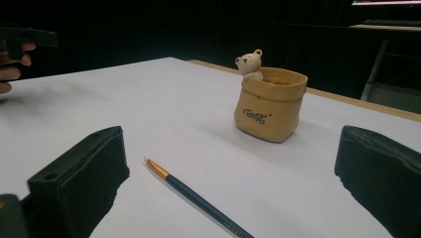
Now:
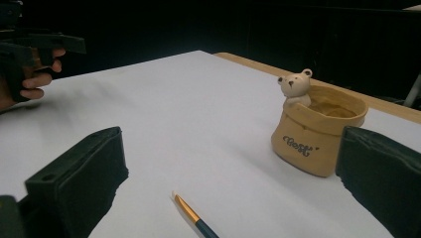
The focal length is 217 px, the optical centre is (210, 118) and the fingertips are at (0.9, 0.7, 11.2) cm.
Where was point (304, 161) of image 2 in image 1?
[261, 129]
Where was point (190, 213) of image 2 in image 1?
[160, 171]
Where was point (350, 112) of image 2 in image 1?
[293, 83]
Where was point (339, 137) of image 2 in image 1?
[287, 102]
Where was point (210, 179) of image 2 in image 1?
[179, 149]
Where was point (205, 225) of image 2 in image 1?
[175, 179]
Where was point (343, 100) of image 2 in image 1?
[290, 78]
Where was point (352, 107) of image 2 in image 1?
[297, 82]
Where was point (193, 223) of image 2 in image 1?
[163, 179]
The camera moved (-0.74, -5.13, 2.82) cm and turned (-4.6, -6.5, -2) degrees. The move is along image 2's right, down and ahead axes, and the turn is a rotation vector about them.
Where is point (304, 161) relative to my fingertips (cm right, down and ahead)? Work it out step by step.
Match in image 1: (261, 129)
Lens distortion: small
Without the rotation = (261, 129) rotated by (4.6, 6.5, 2) degrees = (288, 114)
Parallax in y = 114 - 161 = -47 px
Pixels from centre = 114 - 118 = -4 px
Depth = (focal length · move down - pixels from centre · move ahead) / parallax = (217 · (-5.13) - (-4) · 2.82) / (-47) = (-1113.21 - (-11.28)) / (-47) = -1101.93 / (-47) = 23.4 cm
Right of the camera = (x - centre x) · depth / focal length = (304 - 210) · 23.4 / 217 = 10.1 cm
Down from the camera = (y - centre y) · depth / focal length = (161 - 118) · 23.4 / 217 = 4.6 cm
Offset = (right, down, depth) - fingertips = (10.1, 4.6, 23.4) - (0.9, 0.7, 11.2) = (9.2, 3.9, 12.2) cm
Would the fingertips close on that exact spot? no
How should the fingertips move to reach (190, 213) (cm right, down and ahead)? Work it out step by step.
Match in image 1: (160, 171)
Lens distortion: small
Without the rotation = (160, 171) rotated by (4.6, 6.5, 2) degrees = (185, 151)
Parallax in y = 151 - 213 = -62 px
Pixels from centre = 151 - 118 = 33 px
Depth = (focal length · move down - pixels from centre · move ahead) / parallax = (217 · (-5.13) - 33 · 2.82) / (-62) = (-1113.21 - 93.06) / (-62) = -1206.27 / (-62) = 19.5 cm
Right of the camera = (x - centre x) · depth / focal length = (190 - 210) · 19.5 / 217 = -1.8 cm
Down from the camera = (y - centre y) · depth / focal length = (213 - 118) · 19.5 / 217 = 8.5 cm
Offset = (right, down, depth) - fingertips = (-1.8, 8.5, 19.5) - (0.9, 0.7, 11.2) = (-2.7, 7.8, 8.3) cm
Would the fingertips close on that exact spot? no
